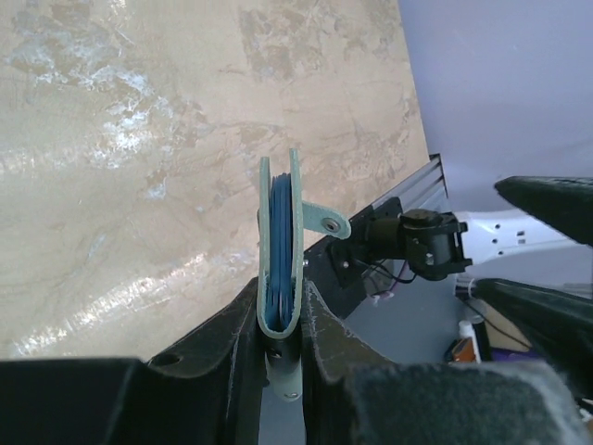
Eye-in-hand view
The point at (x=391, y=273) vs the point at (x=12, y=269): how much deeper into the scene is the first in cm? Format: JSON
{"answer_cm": 34.1}

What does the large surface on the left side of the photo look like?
It is a beige, stone-like surface with pale, glossy mottled patches.

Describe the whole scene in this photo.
Dark gripper fingers at the bottom of the view hold a narrow, pale green card holder with a snap tab and a dark blue interior. Behind it is a beige, mottled surface. On the right there is some dark and white mechanical equipment, with a plain pale area above it.

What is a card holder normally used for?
It is normally used to store and carry cards, such as bank or identity cards.

